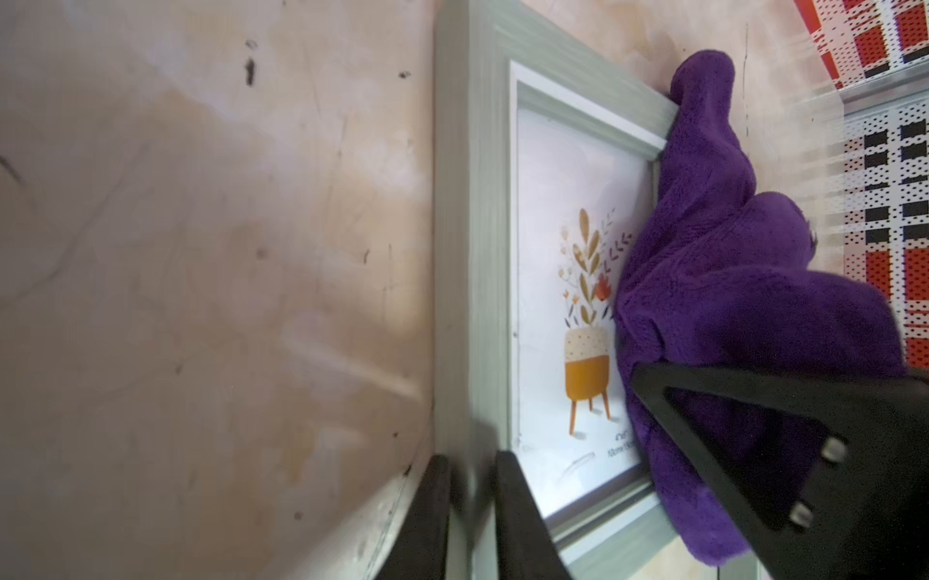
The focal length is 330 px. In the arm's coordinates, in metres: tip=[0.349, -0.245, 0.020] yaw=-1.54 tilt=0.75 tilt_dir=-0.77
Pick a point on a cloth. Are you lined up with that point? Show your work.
Cloth: at (728, 302)
Spot straight below the gripper: (467, 470)
Error right in the image: about 0.086 m
Error up in the image: about 0.045 m
Image right, in the arm's axes = (cos(yaw), sin(yaw)) = (cos(-1.54), sin(-1.54)) = (0.031, -1.000)
Image up, in the arm's axes = (-sin(yaw), cos(yaw)) = (1.000, 0.031)
Move = error right * image right + error up * image up = 0.086 * (0.031, -1.000) + 0.045 * (1.000, 0.031) = (0.048, -0.085) m
New position = tip + move = (0.349, -0.245) + (0.048, -0.085) = (0.397, -0.330) m
Distance to move = sqrt(0.048^2 + (-0.085)^2) = 0.098 m
Lined up (within 0.02 m)? 0.098 >= 0.02, so no
